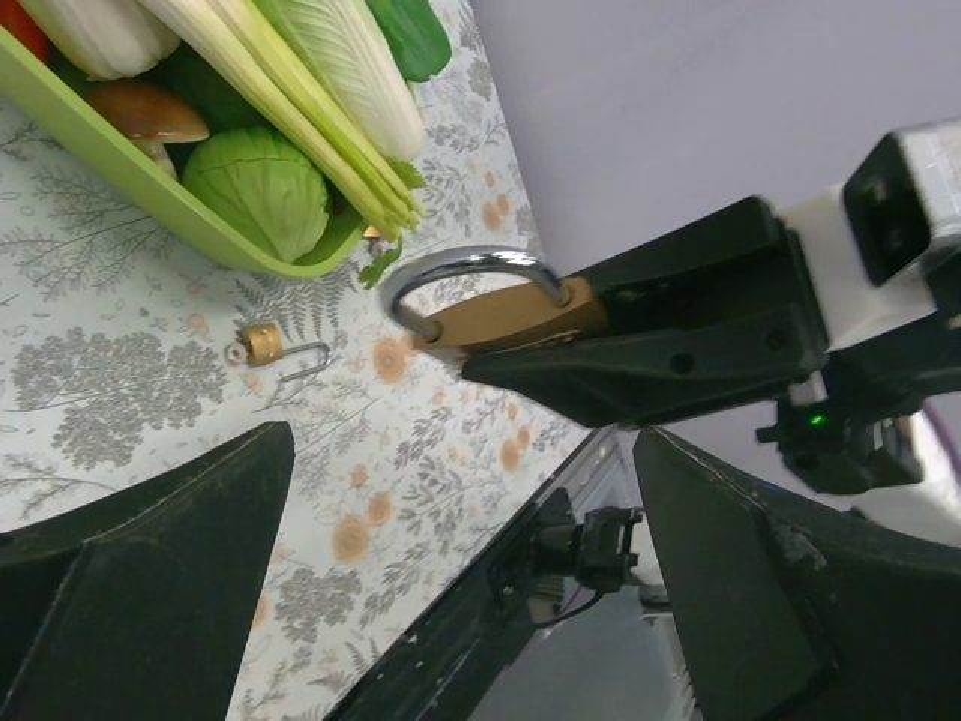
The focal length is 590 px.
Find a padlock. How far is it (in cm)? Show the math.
Location: (551, 308)
Edges: (394, 319), (582, 279)
Span in the image = √((582 − 394)² + (319 − 279)²) = 192 px
Physical span ≈ 6.6 cm
Depth = focal length × physical span / span in the image = 590 × 6.6 / 192 = 20.3 cm
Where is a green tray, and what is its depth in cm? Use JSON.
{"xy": [27, 81], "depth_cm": 30.6}
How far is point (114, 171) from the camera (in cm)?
35.8
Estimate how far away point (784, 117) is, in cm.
68.7
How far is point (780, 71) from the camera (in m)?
0.674
